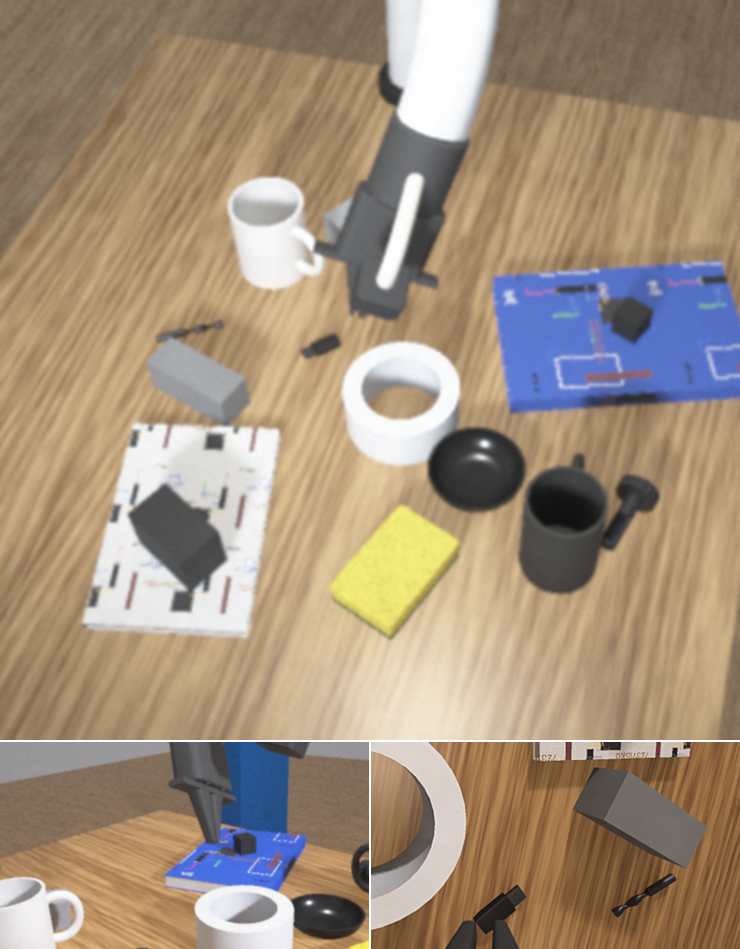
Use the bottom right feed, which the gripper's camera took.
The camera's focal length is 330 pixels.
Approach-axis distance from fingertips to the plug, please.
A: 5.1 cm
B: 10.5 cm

B

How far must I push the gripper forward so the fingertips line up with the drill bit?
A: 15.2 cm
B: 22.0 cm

A

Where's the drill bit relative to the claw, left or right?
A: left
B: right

B

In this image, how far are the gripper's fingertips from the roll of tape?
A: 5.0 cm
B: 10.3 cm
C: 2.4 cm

B

